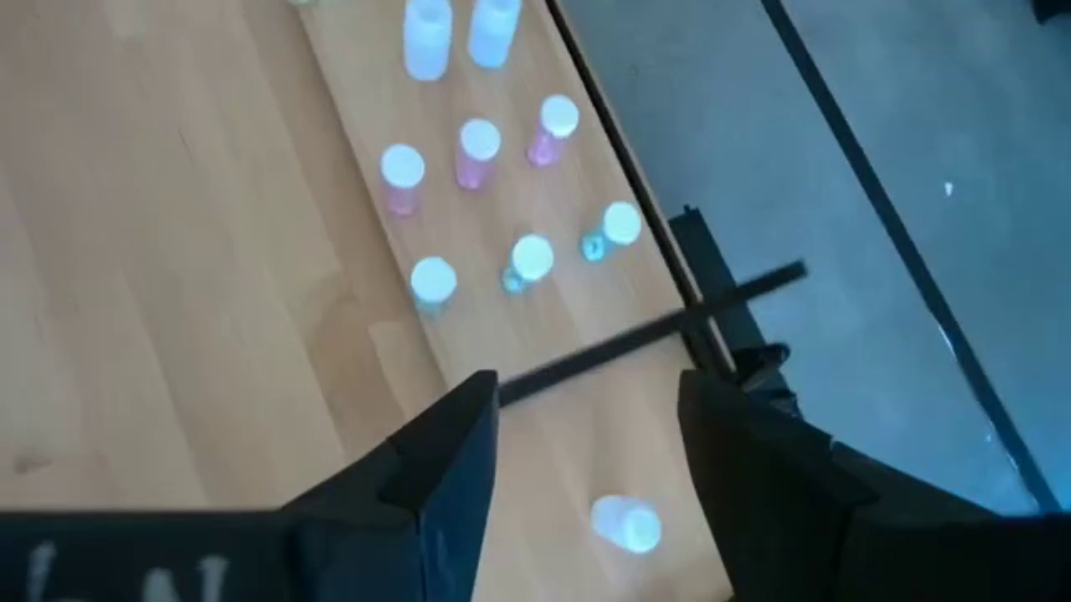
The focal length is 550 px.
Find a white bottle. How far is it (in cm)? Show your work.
Location: (489, 32)
Edge pixels: (471, 28), (512, 36)
Apparent size = √((512 − 471)² + (36 − 28)²) = 42 px
True size ≈ 3.1 cm
Depth = focal length × true size ÷ apparent size = 550 × 3.1 ÷ 42 = 40.6 cm
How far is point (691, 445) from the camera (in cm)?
9.5
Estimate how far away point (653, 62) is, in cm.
154.4
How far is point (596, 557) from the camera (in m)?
0.424
